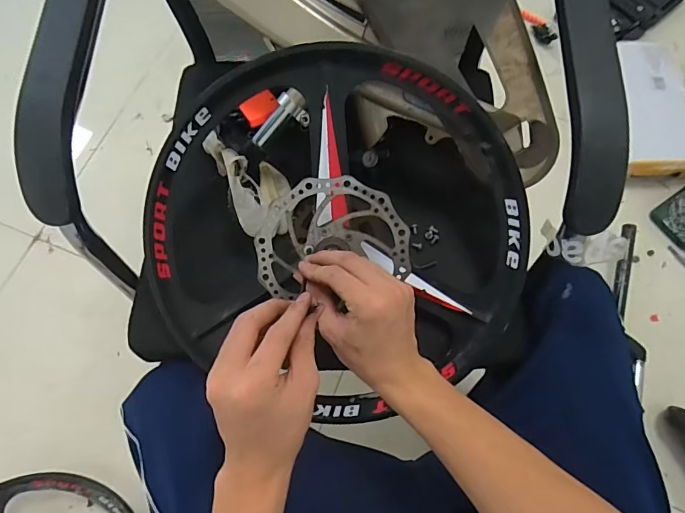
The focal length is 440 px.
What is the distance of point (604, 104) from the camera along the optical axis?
1.231 feet

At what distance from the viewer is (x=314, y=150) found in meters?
0.47

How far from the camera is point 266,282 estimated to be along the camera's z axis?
0.45 meters

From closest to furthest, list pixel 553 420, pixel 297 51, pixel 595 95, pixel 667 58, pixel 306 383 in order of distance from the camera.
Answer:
1. pixel 306 383
2. pixel 595 95
3. pixel 297 51
4. pixel 553 420
5. pixel 667 58

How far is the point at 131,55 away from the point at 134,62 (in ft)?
0.07

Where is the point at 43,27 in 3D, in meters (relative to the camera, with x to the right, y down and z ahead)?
(-0.275, -0.211, 0.401)

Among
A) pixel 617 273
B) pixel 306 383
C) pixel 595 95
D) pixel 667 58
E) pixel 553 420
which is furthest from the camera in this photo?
pixel 667 58

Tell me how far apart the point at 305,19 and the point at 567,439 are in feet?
1.79

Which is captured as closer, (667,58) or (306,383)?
(306,383)

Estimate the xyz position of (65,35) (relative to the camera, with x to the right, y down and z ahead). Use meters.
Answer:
(-0.255, -0.203, 0.402)

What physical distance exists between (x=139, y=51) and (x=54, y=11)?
3.024 feet

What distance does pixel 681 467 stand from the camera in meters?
0.86

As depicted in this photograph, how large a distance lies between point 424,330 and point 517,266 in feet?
0.41

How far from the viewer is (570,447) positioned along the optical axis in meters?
0.48

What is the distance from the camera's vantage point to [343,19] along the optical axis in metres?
0.48

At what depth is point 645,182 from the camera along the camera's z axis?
104.4 cm

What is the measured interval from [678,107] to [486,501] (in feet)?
3.74

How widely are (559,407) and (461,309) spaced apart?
15.8 cm

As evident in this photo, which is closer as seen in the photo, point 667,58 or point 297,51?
point 297,51

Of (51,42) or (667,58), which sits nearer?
(51,42)

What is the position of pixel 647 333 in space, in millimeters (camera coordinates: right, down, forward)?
(672, 170, 962)

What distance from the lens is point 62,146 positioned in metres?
0.39

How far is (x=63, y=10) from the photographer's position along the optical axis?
1.346 feet
